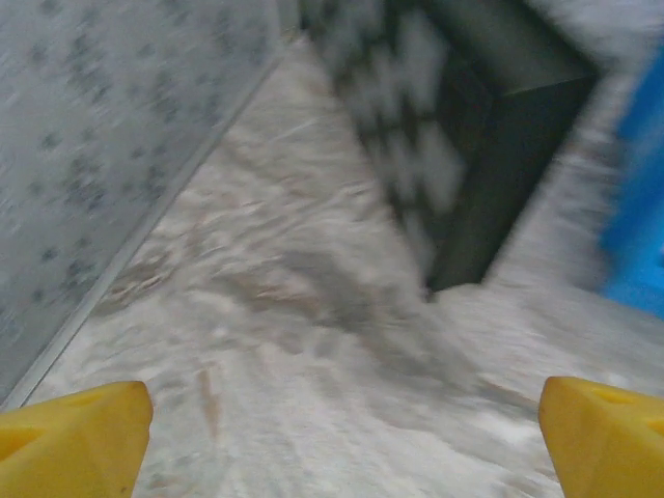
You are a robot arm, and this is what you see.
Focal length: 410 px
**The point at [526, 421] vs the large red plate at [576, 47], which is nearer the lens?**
Not found

**From where this photo was taken, how far away is the point at [160, 444] (inches)?**
9.9 in

**Which of the point at [252, 481] or the dark board at [498, 156] is the shorter distance from the camera?**
The dark board at [498, 156]

**Please give distance of the point at [385, 125] from the point at [169, 457]. Measure in inches.**
10.3 in

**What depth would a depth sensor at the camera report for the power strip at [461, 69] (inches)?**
Not in view

